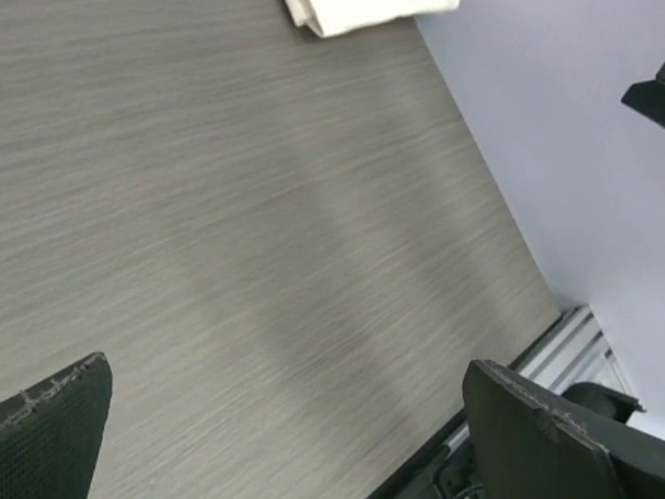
The distance between the lens and point [233, 440] is 0.463 m.
The distance between the lens and point [138, 378] is 0.433 m.
The distance between the lens and point [454, 471] is 0.585 m.
The distance between the lens and point [440, 424] is 0.607 m.
